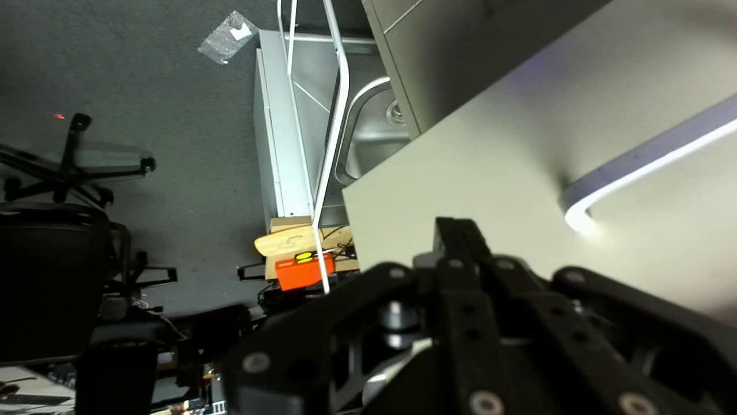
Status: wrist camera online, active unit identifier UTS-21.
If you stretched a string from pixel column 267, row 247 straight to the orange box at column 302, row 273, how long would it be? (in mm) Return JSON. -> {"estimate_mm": 175}
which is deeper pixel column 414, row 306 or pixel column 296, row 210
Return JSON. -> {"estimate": "pixel column 296, row 210"}
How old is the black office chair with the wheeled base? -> The age of the chair cannot be determined from this photo.
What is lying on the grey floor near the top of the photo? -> A clear, plastic-like packet.
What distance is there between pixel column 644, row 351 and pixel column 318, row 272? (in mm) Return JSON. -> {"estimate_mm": 1252}
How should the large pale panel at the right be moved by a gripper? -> It should be grasped firmly by its bar-shaped handle and moved slowly, keeping clear of nearby objects.
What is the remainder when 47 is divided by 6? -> The remainder is 5.
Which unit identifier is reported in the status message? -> The reported unit identifier is UTS-21.
